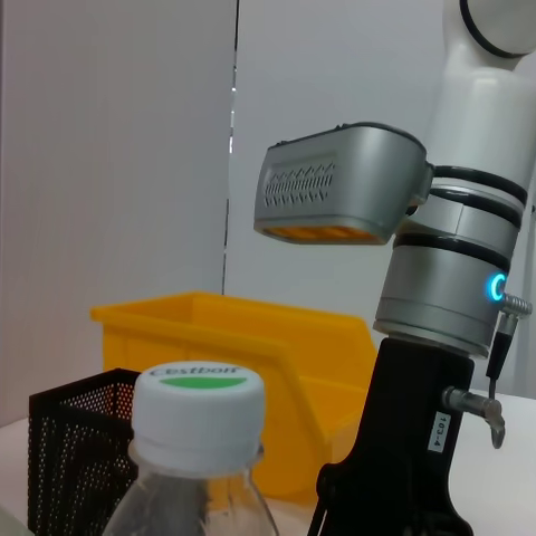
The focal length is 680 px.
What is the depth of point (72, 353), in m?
0.68
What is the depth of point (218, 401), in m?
0.15
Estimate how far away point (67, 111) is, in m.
0.64
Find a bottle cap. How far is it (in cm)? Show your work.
Pixel: (199, 410)
Edges: (133, 414), (263, 422)
Apparent size = sqrt((263 - 133)^2 + (422 - 414)^2) = 130 px
Actual size: about 3.1 cm
Distance from the camera = focal length * actual size / apparent size = 680 * 3.1 / 130 = 16.2 cm
